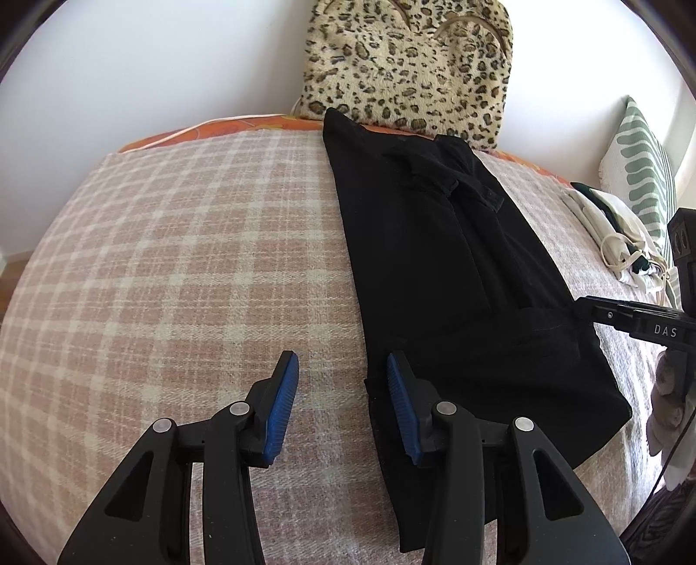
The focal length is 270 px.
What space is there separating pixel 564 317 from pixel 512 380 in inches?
3.43

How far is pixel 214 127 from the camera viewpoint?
299mm

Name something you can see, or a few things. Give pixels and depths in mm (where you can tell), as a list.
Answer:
- green-patterned pillow (640, 173)
- leopard-print cushion (409, 65): 282 mm
- pink plaid blanket (182, 270): 148 mm
- black garment (452, 270): 160 mm

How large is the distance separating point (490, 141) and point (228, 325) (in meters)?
0.459

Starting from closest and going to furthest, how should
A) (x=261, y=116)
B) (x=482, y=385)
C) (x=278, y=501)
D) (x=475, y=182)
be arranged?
(x=278, y=501)
(x=482, y=385)
(x=475, y=182)
(x=261, y=116)

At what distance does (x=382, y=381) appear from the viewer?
0.120m

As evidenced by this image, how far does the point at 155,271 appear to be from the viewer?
145 millimetres

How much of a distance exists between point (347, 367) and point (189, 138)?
35.4 cm

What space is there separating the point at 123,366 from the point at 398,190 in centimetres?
23.2

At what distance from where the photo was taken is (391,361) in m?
0.107

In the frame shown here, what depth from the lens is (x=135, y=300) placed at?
0.428 ft

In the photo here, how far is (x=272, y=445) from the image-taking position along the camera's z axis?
6.7 cm

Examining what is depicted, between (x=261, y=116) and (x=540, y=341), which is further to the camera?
(x=261, y=116)

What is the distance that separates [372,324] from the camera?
13.9cm

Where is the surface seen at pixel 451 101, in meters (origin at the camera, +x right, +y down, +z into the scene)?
(0.168, -0.290, 0.316)

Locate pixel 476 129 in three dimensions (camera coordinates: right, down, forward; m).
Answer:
(0.214, -0.256, 0.336)

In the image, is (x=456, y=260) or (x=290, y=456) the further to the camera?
(x=456, y=260)

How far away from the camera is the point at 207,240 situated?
165 mm
